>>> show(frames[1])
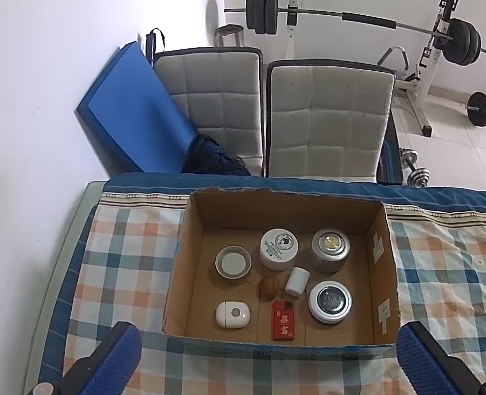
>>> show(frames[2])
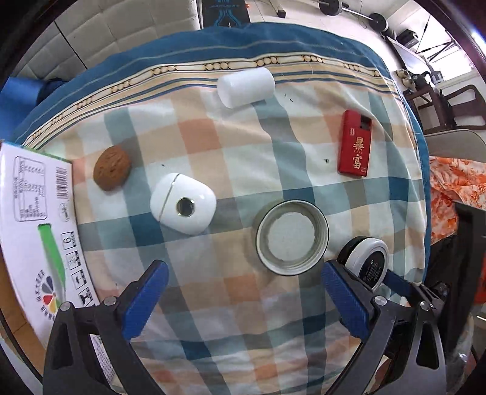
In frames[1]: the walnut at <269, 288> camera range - 52 cm
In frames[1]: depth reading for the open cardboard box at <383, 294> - 46 cm
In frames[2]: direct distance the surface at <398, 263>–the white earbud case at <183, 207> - 28 cm
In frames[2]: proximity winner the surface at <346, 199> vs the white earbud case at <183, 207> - the white earbud case at <183, 207>
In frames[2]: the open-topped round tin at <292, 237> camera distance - 15 cm
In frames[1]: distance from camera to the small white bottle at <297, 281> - 52 cm
